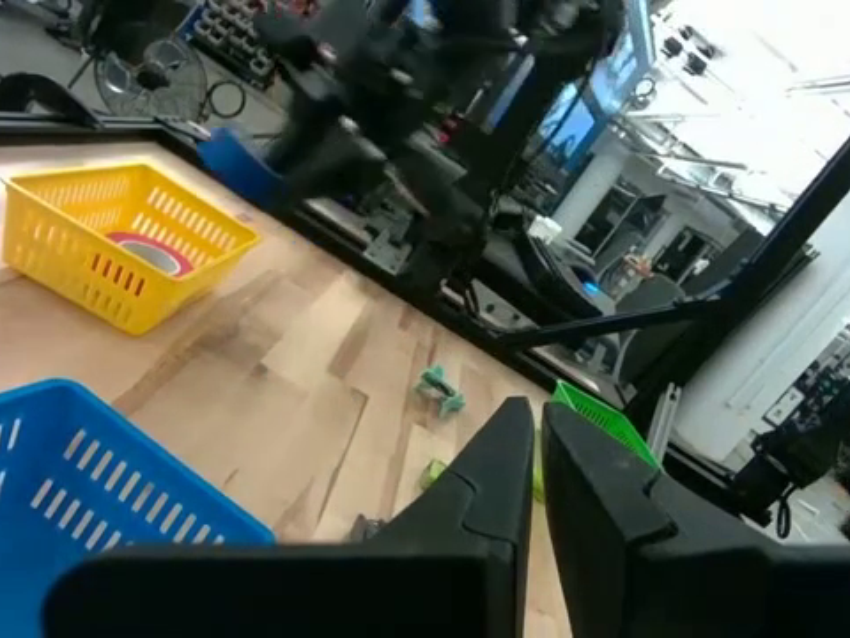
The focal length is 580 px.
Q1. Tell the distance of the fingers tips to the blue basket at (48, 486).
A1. 274 mm

